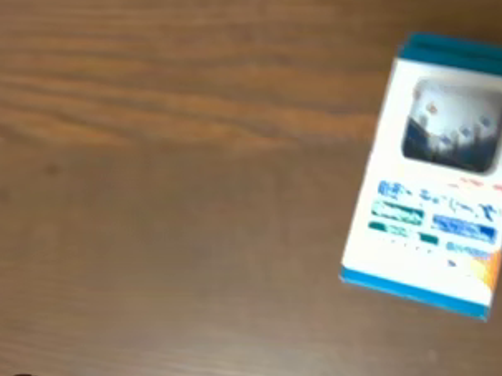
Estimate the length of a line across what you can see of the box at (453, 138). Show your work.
Actual span: about 14.3 cm
Edges: (412, 299), (478, 44)
Span in pixels = sqrt((478 - 412)^2 + (299 - 44)^2) = 263 px
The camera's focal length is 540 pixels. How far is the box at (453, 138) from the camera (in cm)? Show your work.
Depth = focal length * actual span / span in pixels = 540 * 14.3 / 263 = 29.4 cm
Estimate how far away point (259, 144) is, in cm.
32.1
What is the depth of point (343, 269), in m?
0.282
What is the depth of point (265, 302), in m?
0.309
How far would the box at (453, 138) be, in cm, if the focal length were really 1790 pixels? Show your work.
Depth = focal length * actual span / span in pixels = 1790 * 14.3 / 263 = 97.3 cm
